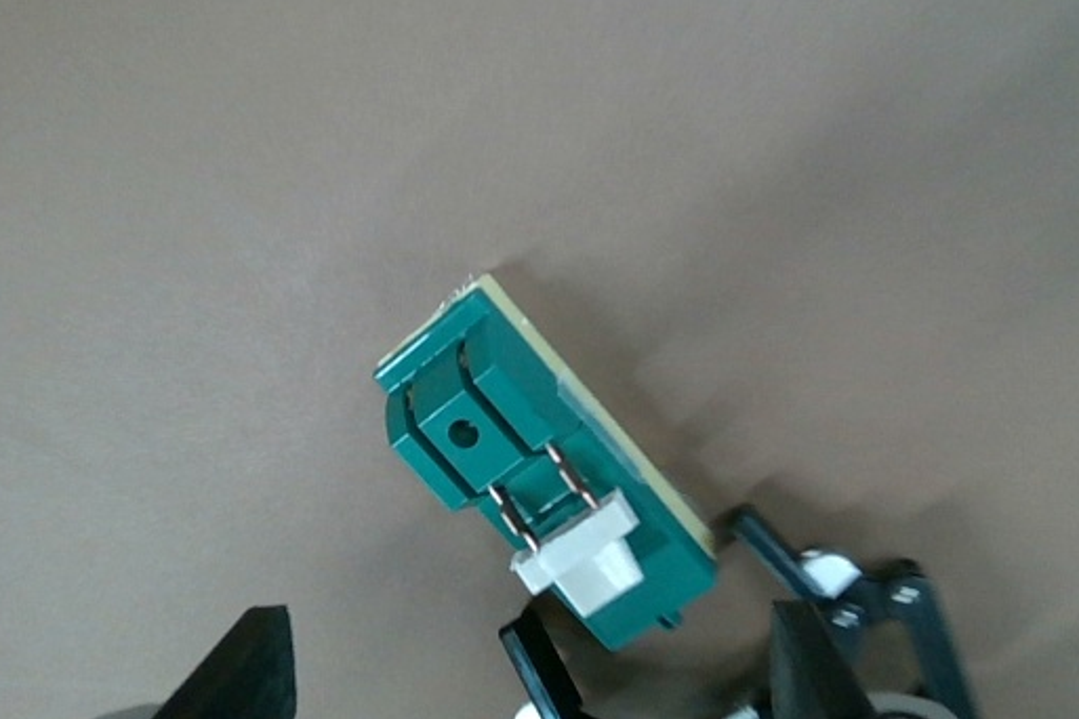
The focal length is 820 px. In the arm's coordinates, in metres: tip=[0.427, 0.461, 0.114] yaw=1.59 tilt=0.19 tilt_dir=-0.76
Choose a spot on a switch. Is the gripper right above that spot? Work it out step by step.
Switch: at (541, 465)
Spot straight below the gripper: (585, 453)
Gap right in the image ~ -0.013 m
Gap up in the image ~ -0.004 m
Image right, in the arm's axes = (cos(yaw), sin(yaw)) = (cos(1.59), sin(1.59)) = (-0.019, 1.000)
Image up, in the arm's axes = (-sin(yaw), cos(yaw)) = (-1.000, -0.019)
Move = gap right * image right + gap up * image up = -0.013 * (-0.019, 1.000) + (-0.004) * (-1.000, -0.019) = (0.004, -0.013) m
Goal = tip + move = (0.427, 0.461) + (0.004, -0.013) = (0.431, 0.448) m
Length of the move = sqrt(0.004**2 + (-0.013)**2) = 0.014 m
Lined up (within 0.02 m)? 0.014 < 0.02, so yes
